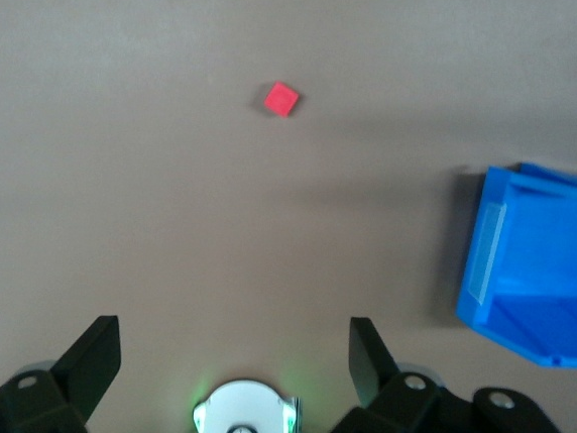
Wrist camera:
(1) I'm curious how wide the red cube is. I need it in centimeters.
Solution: 3.7 centimetres
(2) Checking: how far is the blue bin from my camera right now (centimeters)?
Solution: 61.8 centimetres
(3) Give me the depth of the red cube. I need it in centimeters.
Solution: 52.9 centimetres
